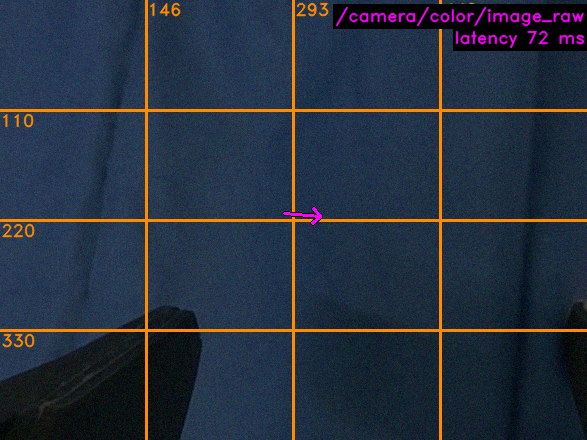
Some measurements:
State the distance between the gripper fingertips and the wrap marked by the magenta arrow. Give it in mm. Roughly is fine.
Approximately 37 millimeters.
